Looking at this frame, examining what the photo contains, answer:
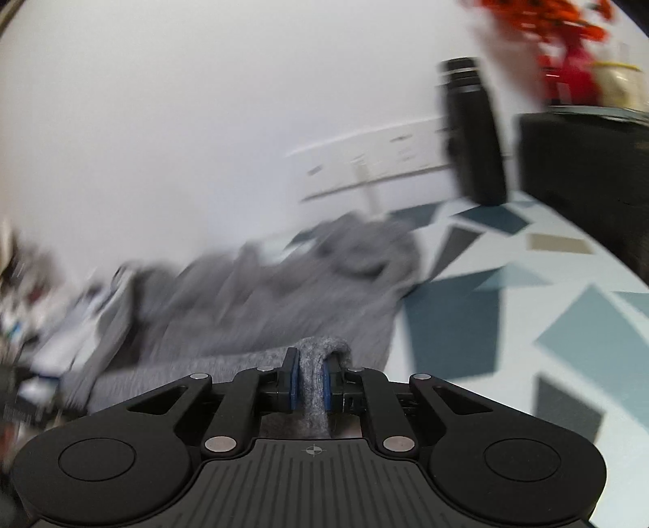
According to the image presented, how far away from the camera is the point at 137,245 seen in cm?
72.6

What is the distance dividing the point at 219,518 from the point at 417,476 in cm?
3.6

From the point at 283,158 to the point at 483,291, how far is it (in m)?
0.449

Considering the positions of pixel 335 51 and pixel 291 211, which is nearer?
pixel 335 51

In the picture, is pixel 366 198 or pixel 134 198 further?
pixel 134 198

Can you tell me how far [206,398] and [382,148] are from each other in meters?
0.542

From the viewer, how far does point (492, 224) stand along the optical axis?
0.374 m

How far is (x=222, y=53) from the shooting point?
1.519 ft

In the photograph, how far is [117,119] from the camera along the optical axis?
1.820 feet

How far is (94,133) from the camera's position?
1.894 feet

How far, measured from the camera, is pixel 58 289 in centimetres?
81.1

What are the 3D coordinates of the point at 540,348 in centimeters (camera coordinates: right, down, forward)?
(16.9, 4.9, 17.3)

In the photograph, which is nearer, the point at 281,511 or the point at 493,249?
the point at 281,511

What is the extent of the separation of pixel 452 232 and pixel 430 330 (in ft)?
0.698

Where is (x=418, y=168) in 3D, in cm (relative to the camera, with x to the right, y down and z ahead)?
(20.2, -21.2, 51.8)

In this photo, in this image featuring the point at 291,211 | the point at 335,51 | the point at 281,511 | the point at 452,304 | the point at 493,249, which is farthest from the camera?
the point at 291,211

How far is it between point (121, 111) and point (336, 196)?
57.0 centimetres

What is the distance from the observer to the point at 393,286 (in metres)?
0.292

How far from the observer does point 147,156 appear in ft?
1.967

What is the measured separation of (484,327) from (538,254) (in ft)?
0.482

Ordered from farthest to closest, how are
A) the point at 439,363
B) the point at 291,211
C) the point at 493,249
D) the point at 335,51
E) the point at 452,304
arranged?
1. the point at 291,211
2. the point at 335,51
3. the point at 493,249
4. the point at 452,304
5. the point at 439,363

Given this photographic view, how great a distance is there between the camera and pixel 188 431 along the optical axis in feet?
0.215

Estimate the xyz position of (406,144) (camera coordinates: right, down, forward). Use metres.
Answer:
(0.176, -0.253, 0.501)
